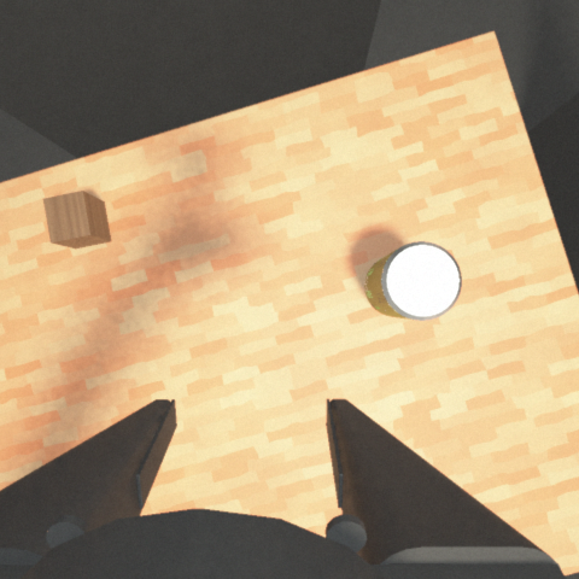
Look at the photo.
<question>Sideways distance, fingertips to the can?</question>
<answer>11.4 centimeters to the right</answer>
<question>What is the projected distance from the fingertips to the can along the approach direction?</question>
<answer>25.5 centimeters</answer>
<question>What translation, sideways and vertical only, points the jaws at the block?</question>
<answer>20.2 centimeters to the left, then 0.7 centimeters up</answer>
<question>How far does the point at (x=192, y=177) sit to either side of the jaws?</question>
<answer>9.5 centimeters to the left</answer>
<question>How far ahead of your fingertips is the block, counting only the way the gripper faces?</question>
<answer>35.6 centimeters</answer>
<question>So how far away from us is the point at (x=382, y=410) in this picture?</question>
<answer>49.8 centimeters</answer>
